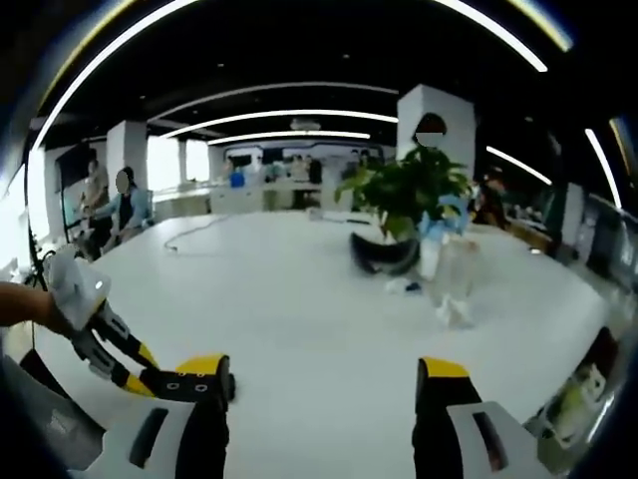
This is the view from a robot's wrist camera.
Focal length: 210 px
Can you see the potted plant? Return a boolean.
true
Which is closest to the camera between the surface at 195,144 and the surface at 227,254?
the surface at 227,254
